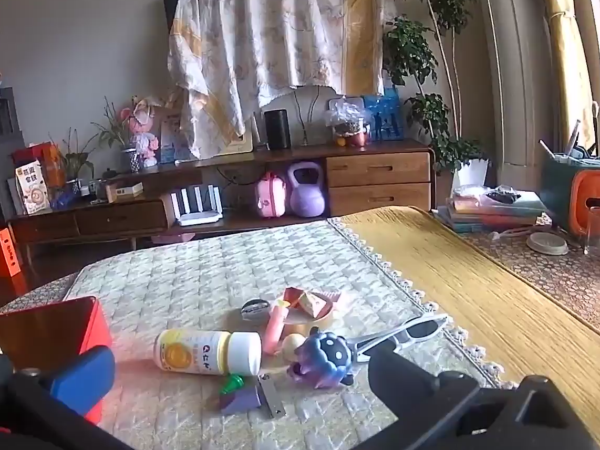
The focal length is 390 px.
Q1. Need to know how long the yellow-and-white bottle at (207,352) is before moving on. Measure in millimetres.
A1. Around 109 millimetres.

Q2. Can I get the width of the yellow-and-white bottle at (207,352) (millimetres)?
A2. Around 44 millimetres.

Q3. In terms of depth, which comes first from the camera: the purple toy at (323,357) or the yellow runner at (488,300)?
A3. The purple toy.

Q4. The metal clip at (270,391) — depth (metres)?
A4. Around 0.342 metres.

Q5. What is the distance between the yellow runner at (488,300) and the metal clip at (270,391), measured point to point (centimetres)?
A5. Around 30.5 centimetres.

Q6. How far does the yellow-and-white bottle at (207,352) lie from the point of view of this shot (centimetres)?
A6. Around 36.7 centimetres.

